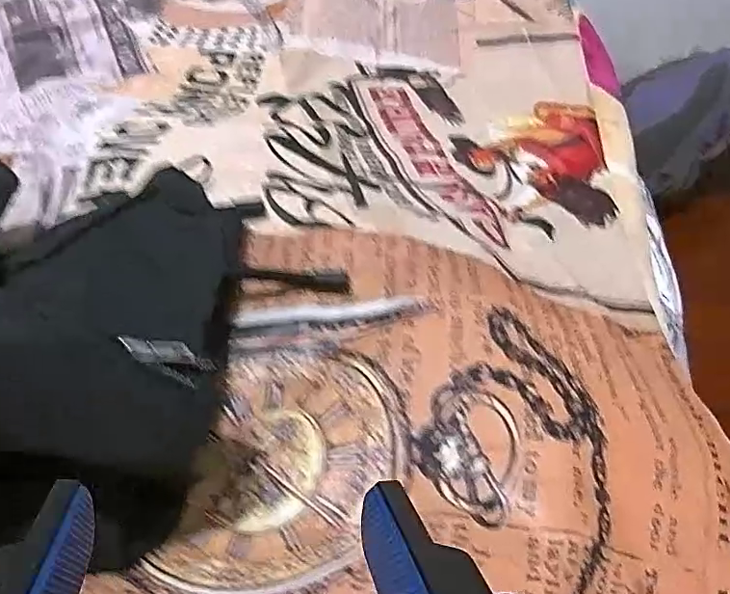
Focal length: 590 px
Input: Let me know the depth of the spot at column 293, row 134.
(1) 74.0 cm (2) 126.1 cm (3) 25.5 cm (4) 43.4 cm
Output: 4
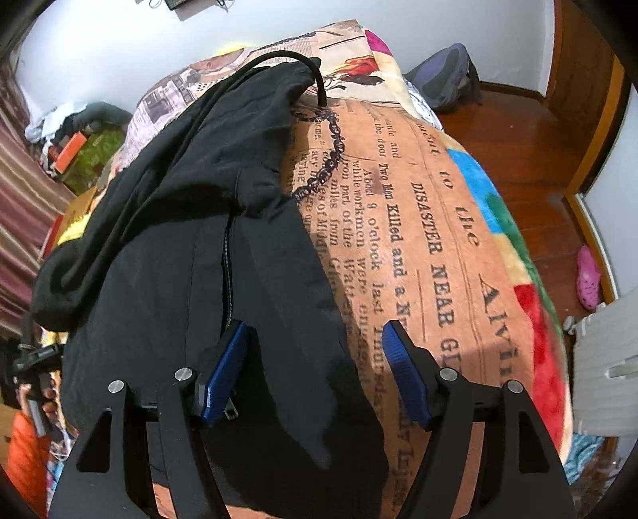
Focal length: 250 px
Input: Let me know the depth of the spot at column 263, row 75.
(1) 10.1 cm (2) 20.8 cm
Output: 2
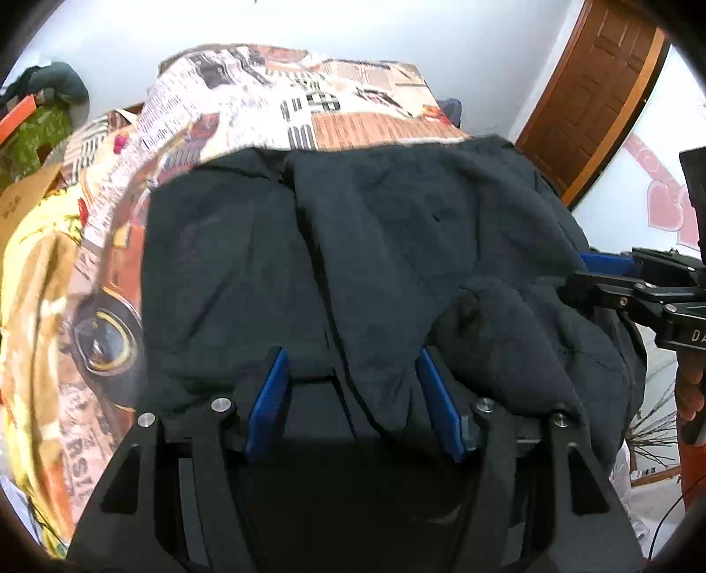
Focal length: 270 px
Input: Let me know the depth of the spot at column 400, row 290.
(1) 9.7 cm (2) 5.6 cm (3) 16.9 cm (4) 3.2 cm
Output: 3
